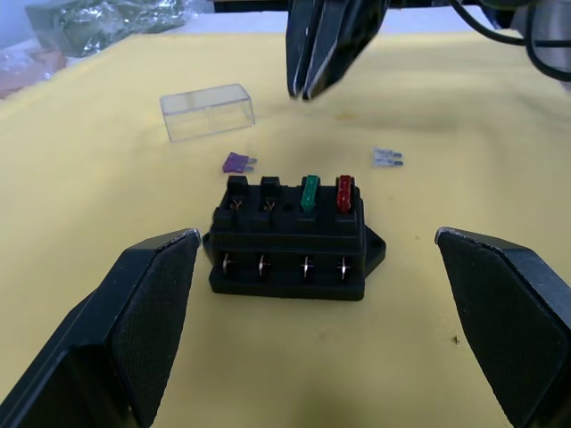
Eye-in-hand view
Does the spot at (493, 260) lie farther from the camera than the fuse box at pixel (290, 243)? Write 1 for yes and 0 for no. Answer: 0
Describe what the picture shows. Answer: A black fuse box holding a green fuse and a red fuse sits on a pale yellow surface between two dark gripper fingers, with loose fuses and a clear cover behind it.
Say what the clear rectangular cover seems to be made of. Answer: Clear plastic
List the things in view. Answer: There is a black fuse box, green, red, purple and clear fuses, a transparent cover, some clear plastic packaging, dark gripper fingers, another dark robotic tool and a black cable.
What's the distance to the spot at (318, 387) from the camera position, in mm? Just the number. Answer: 126
